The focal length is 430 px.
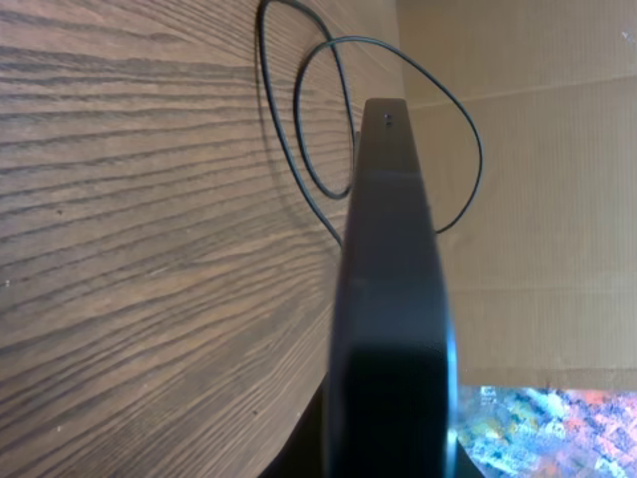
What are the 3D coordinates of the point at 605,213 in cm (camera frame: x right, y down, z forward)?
(53.5, -4.8, 75.3)

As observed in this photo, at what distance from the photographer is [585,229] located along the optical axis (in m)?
0.770

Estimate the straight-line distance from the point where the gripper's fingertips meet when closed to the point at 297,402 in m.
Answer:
0.262

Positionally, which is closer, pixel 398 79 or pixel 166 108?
pixel 166 108

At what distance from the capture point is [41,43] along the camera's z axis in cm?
17.2

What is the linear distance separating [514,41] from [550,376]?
2.182 feet

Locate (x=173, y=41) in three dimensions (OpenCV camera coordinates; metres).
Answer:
(-0.077, -0.105, 0.237)

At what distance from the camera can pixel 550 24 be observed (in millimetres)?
751

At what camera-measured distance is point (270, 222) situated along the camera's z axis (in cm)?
31.8

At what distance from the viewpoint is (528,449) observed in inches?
35.41

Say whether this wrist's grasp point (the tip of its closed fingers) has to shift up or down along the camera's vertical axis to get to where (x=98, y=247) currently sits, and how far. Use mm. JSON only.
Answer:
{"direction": "up", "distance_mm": 30}

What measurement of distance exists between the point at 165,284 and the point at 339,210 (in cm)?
25.8

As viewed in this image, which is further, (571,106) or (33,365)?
(571,106)

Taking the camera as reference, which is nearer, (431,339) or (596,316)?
(431,339)

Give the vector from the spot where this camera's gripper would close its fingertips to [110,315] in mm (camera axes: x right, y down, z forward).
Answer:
(-95, -2, 95)

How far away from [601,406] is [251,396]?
0.866 metres

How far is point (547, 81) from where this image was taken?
765mm

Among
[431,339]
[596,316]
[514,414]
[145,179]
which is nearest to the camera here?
[431,339]

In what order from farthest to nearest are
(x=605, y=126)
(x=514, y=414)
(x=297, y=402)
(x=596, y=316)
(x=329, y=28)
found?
(x=514, y=414), (x=596, y=316), (x=605, y=126), (x=329, y=28), (x=297, y=402)

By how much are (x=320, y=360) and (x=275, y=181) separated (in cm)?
16.3

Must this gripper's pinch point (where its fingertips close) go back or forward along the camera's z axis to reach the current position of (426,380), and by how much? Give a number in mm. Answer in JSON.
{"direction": "back", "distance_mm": 45}

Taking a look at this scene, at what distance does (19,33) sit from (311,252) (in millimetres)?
255

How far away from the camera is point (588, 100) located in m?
0.740

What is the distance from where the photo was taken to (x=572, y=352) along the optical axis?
0.812 m

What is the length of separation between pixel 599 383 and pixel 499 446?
26.4 cm

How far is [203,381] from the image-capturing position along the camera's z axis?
0.240 m

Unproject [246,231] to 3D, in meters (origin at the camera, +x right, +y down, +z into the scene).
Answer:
(-0.047, -0.005, 0.289)
